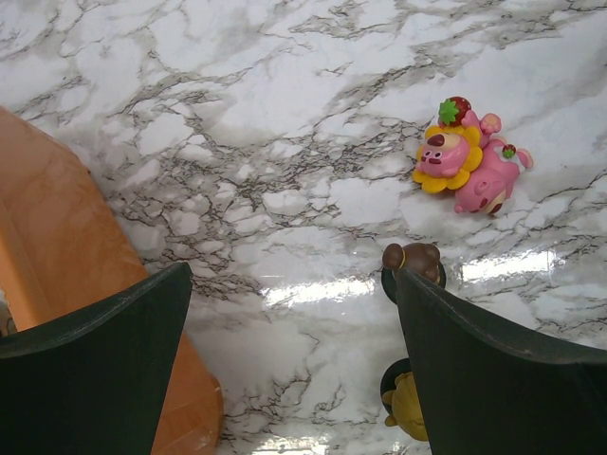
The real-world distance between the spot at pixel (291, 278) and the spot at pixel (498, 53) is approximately 25.3 cm.
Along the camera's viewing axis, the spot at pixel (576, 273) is 25.9 cm out.
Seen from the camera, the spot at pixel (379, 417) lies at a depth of 26.7 cm.
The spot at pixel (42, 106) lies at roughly 40.5 cm from the camera.
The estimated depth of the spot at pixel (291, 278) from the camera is 30.3 cm.
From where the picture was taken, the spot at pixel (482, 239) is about 27.7 cm away.
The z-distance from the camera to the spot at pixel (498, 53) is 30.5 cm.
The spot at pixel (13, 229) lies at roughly 17.6 cm from the camera.
